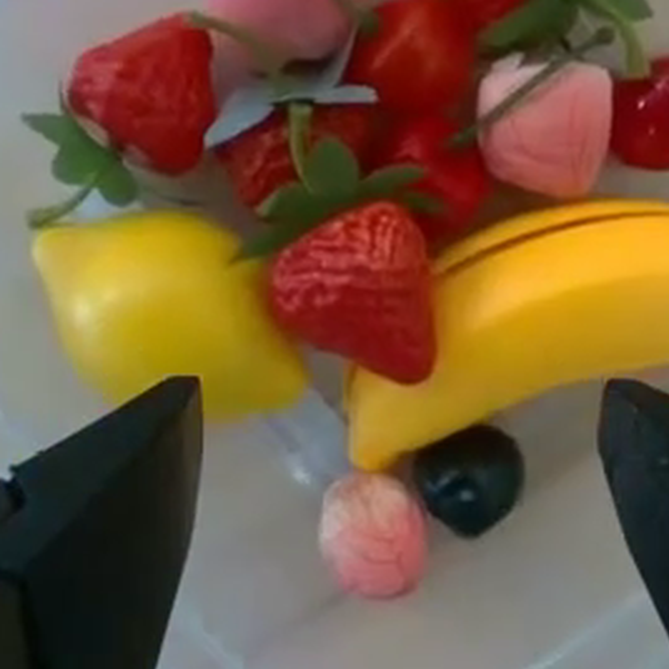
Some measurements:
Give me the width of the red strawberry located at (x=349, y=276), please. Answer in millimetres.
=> 31
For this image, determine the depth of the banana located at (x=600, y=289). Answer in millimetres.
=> 160
